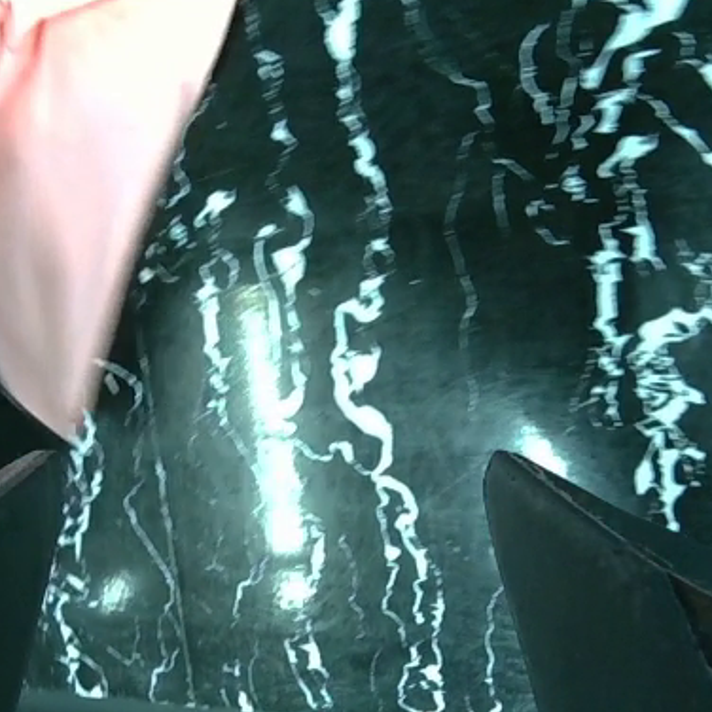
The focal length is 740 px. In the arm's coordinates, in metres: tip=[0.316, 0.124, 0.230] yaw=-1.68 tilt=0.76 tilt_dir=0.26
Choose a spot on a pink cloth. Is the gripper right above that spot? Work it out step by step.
Pink cloth: at (27, 53)
Going straight down, the gripper lands at: (427, 339)
Gap right in the picture ≈ -0.203 m
Gap up in the picture ≈ 0.143 m
Picture right, in the arm's axes = (cos(yaw), sin(yaw)) = (cos(-1.68), sin(-1.68)) = (-0.109, -0.994)
Picture up, in the arm's axes = (-sin(yaw), cos(yaw)) = (0.994, -0.109)
Move = gap right × picture right + gap up × picture up = -0.203 × (-0.109, -0.994) + 0.143 × (0.994, -0.109) = (0.164, 0.186) m
Target = tip + move = (0.316, 0.124) + (0.164, 0.186) = (0.480, 0.310) m
Distance to move = √(0.164² + 0.186²) = 0.248 m
Lined up (within 0.02 m)? 0.248 ≥ 0.02, so no
